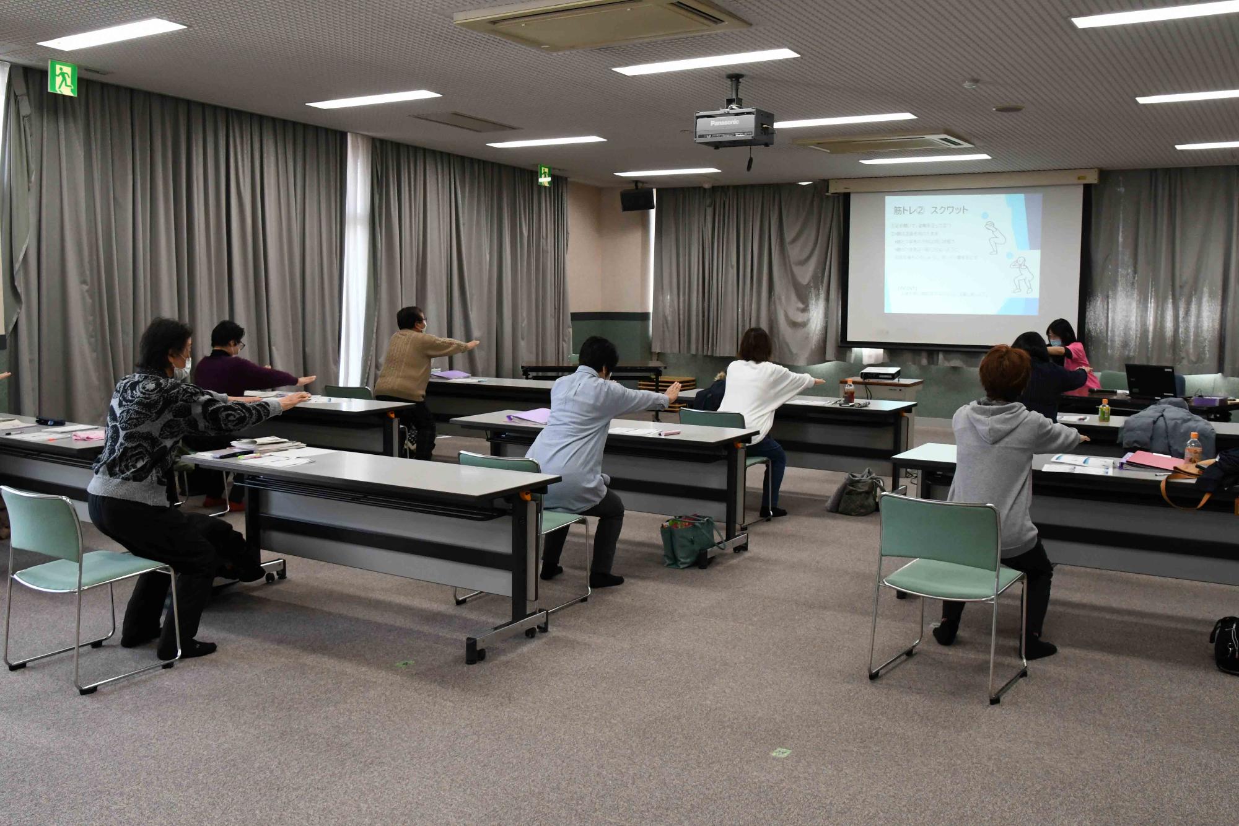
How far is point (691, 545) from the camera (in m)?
5.184
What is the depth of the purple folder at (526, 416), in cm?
585.9
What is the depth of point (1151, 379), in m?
6.996
